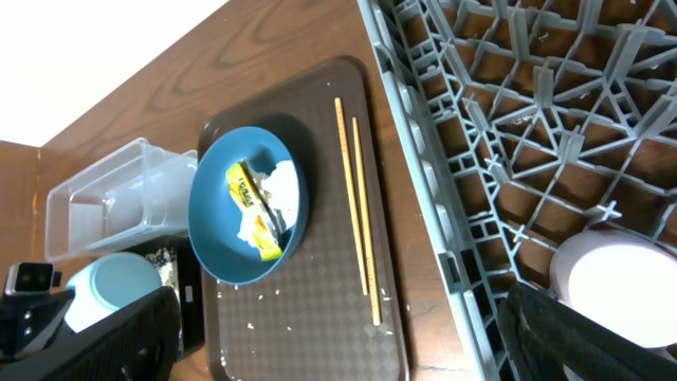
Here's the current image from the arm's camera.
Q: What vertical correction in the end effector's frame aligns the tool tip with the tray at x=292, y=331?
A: down 26.9 cm
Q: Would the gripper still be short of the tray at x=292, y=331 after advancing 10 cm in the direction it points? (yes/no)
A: yes
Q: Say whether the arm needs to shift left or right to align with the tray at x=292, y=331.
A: left
